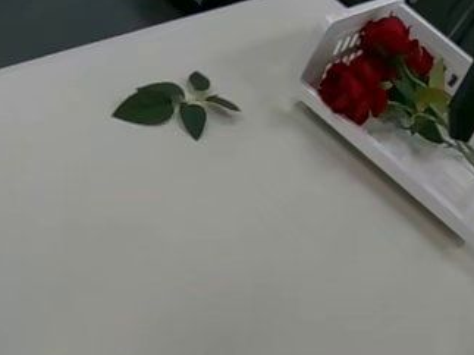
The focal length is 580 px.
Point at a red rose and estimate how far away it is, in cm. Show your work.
Location: (386, 37)
Endpoints: (361, 35), (410, 35)
Size in the image = 410 - 361 = 49 px
Real size: about 7.2 cm
Depth = focal length * real size / size in the image = 580 * 7.2 / 49 = 85.2 cm
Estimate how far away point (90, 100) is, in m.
0.635
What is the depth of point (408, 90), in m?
0.802
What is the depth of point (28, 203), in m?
0.520
